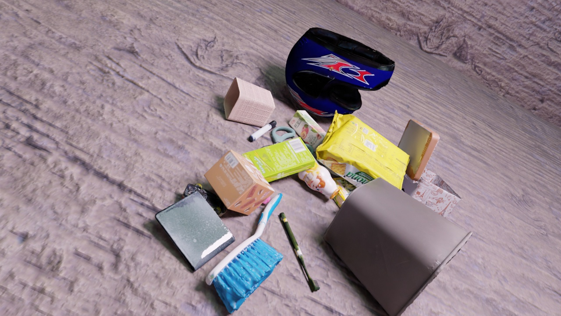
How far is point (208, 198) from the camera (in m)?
0.77
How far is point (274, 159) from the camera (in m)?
0.93
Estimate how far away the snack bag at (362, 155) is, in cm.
101.1
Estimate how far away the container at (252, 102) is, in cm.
107.7
